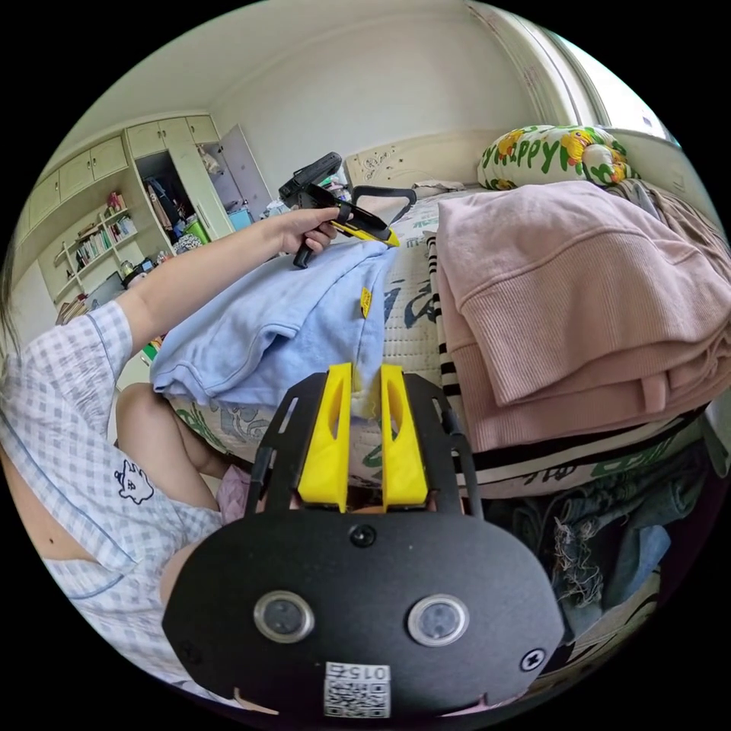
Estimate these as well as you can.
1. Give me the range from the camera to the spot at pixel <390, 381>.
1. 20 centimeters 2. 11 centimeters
2
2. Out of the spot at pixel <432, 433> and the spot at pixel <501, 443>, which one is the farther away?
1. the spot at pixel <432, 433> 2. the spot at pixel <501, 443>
2
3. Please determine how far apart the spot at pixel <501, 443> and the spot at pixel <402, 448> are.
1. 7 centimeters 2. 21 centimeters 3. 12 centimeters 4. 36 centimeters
3
